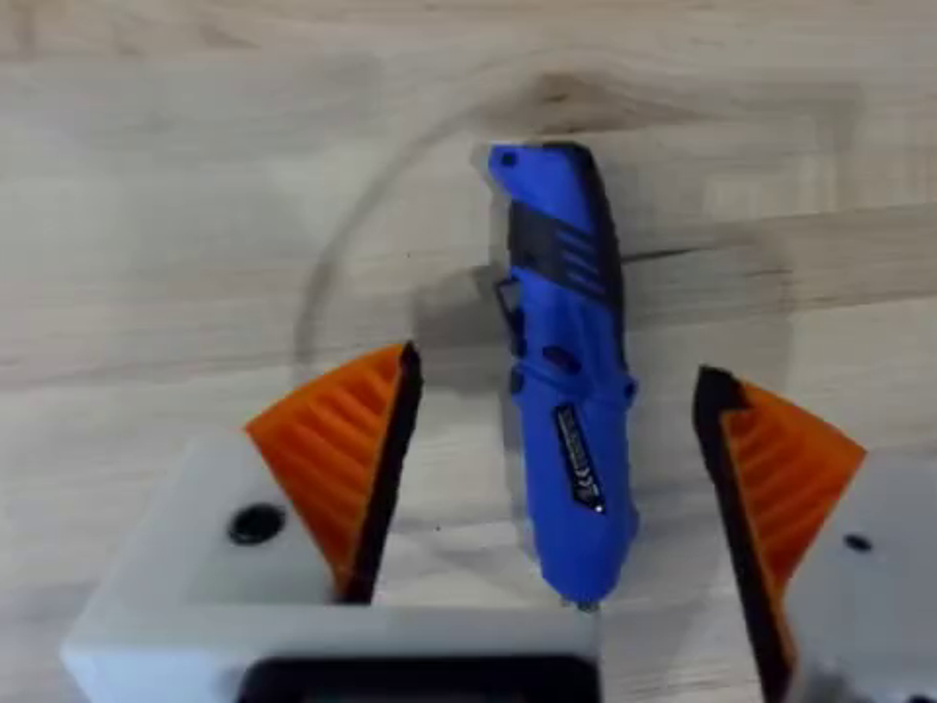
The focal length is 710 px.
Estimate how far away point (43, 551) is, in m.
0.322
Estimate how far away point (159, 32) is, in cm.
29.2
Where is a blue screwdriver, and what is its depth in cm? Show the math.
Location: (563, 372)
Opposite edges: (543, 142), (596, 606)
Apparent span = sqrt((596 - 543)**2 + (606 - 142)**2) = 467 px
Physical span ~ 20.1 cm
Depth = focal length * physical span / apparent span = 710 * 20.1 / 467 = 30.6 cm
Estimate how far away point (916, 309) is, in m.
0.346
